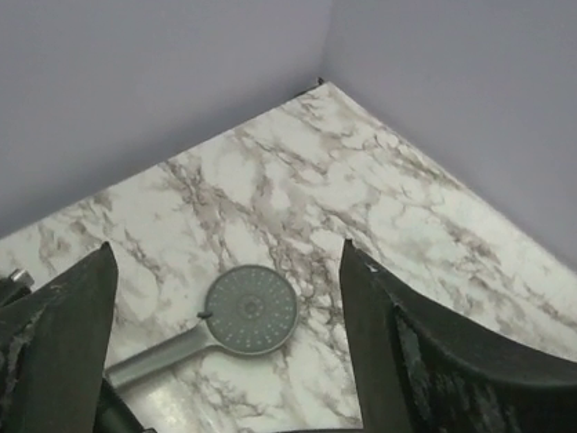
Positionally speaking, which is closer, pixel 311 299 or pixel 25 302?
pixel 25 302

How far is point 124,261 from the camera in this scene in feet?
2.38

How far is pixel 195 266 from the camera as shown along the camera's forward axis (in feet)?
2.40

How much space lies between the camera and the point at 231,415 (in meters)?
0.62

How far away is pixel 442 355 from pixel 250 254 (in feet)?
2.24

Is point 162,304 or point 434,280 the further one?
point 434,280

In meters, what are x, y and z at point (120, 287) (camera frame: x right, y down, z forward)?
(-0.219, 0.093, 0.699)

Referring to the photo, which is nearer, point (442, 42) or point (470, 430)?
point (470, 430)

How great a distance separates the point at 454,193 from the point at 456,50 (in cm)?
22.3

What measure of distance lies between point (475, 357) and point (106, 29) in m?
0.68

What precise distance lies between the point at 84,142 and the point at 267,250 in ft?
0.99

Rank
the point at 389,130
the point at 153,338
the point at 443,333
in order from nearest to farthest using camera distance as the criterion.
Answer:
the point at 443,333
the point at 153,338
the point at 389,130

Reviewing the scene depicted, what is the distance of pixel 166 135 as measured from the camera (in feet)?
2.81

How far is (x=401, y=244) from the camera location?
800 mm

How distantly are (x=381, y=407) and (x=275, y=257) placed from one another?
0.65 meters

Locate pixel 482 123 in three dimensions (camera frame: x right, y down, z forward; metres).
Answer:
(0.286, -0.139, 0.817)

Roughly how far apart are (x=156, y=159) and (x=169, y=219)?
153 millimetres

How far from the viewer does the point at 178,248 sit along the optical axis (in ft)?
2.45

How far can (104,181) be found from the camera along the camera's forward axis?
829 mm

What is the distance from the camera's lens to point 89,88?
692mm

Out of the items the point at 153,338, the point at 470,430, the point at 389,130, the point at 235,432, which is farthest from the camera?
the point at 389,130

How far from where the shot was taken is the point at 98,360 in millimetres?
128

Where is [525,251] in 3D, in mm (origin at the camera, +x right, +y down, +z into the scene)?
(347, 51, 823)
